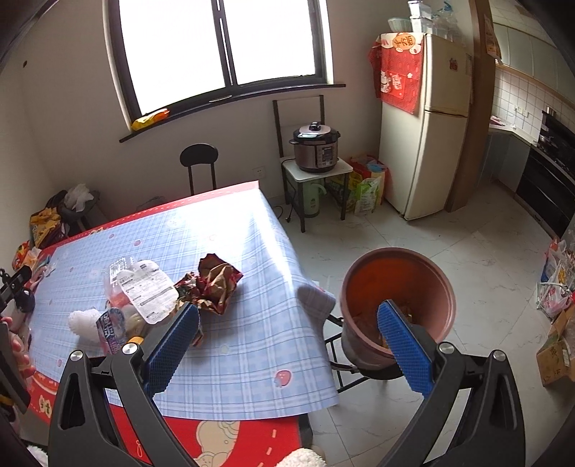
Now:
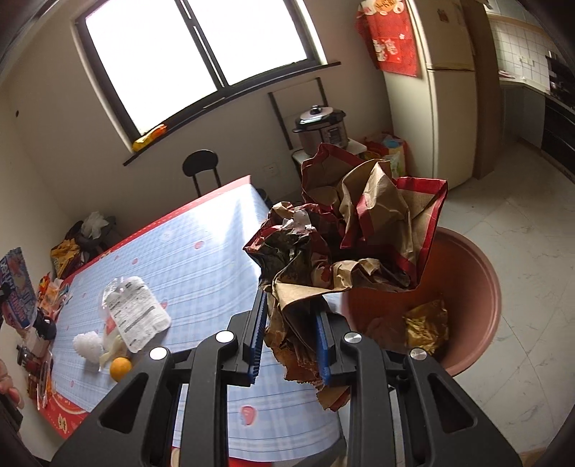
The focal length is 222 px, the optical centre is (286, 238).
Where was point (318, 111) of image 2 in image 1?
[317, 129]
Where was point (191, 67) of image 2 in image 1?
[207, 58]
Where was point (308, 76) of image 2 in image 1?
[313, 92]
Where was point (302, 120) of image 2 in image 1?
[300, 134]
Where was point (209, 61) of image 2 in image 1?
[224, 55]
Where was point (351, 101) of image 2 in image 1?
[346, 123]
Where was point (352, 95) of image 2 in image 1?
[348, 117]
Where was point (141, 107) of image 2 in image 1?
[149, 87]
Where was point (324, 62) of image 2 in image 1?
[331, 81]
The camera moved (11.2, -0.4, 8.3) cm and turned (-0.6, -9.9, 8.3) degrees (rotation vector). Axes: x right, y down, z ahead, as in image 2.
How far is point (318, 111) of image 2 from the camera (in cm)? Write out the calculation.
Same point in image 1: (317, 129)
Lens distortion: too large to triangulate
Depth ≈ 106.1 cm
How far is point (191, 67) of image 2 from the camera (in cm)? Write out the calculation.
Same point in image 1: (207, 58)
Lens distortion: too large to triangulate
Depth ≈ 103.2 cm
